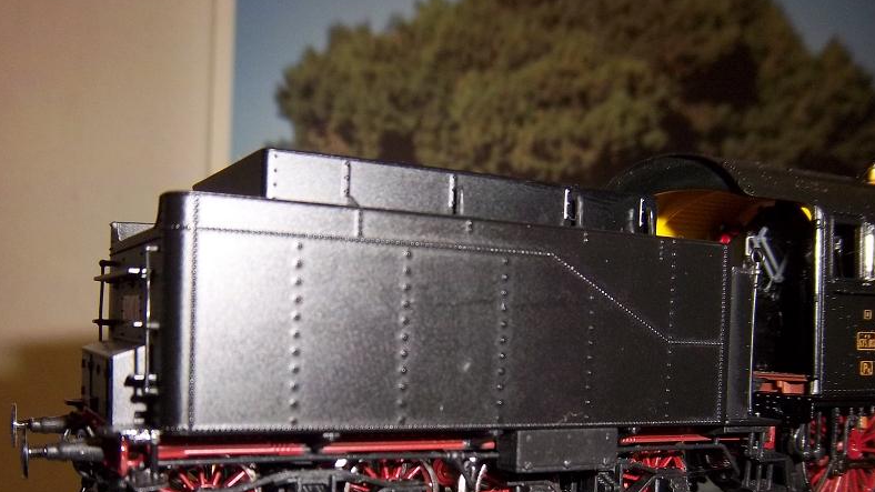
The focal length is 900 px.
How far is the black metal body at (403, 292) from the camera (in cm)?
11.0
